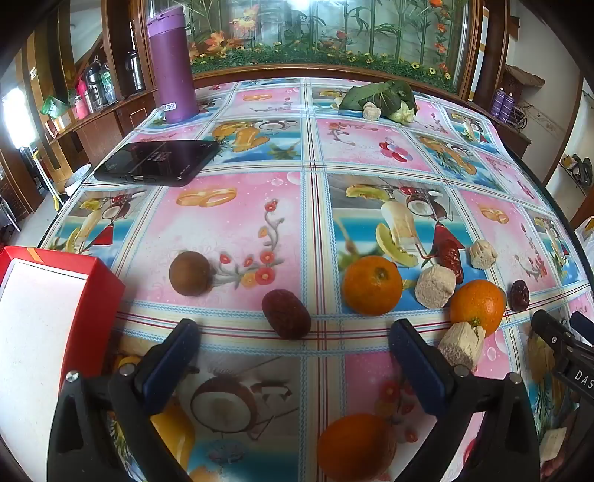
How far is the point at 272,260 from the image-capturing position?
139 millimetres

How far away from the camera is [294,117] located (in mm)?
281

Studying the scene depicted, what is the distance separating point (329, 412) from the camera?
8.8 cm

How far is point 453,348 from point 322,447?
78 millimetres

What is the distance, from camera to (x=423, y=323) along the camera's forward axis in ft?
0.370

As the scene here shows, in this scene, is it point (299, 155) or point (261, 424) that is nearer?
point (261, 424)

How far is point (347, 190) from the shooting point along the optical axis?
17.9 centimetres

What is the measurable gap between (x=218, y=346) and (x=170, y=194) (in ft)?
0.476

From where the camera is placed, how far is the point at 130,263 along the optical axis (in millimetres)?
137

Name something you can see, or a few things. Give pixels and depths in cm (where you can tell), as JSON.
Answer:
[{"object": "black phone", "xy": [158, 167], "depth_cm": 19.2}, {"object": "printed tablecloth", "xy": [238, 223], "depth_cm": 15.7}, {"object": "brown round fruit", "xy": [190, 273], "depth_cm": 11.4}, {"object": "wrinkled red date", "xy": [286, 313], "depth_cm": 10.4}, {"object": "purple bottle", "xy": [173, 63]}]

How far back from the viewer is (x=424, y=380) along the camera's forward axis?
2.66 inches

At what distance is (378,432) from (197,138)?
0.328 m

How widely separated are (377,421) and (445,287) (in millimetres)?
77

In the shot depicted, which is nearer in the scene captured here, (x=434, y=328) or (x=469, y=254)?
(x=434, y=328)

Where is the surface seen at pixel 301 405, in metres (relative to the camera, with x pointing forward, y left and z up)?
(0.090, -0.004, -0.070)

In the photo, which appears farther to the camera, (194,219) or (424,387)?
(194,219)

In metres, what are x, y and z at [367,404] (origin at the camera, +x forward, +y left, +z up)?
(0.089, -0.036, -0.072)

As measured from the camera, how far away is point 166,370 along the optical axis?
0.230ft
